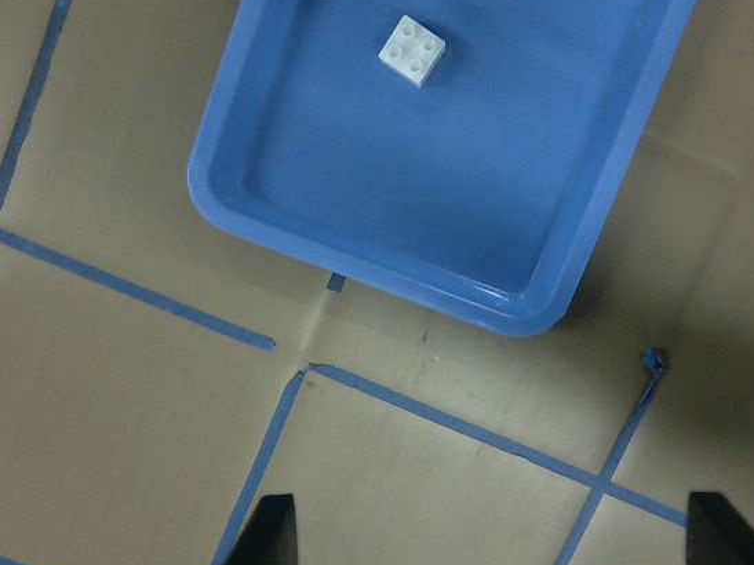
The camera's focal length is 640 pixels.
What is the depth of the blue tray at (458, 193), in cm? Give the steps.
Real size ≈ 26.1 cm
Edge pixels: (243, 0), (634, 145)
Apparent size = √((634 - 243)² + (145 - 0)²) = 417 px
Distance from the camera = focal length · real size / apparent size = 640 · 26.1 / 417 = 40.1 cm
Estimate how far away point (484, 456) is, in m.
0.47
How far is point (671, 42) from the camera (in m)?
0.40
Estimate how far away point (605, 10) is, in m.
0.43
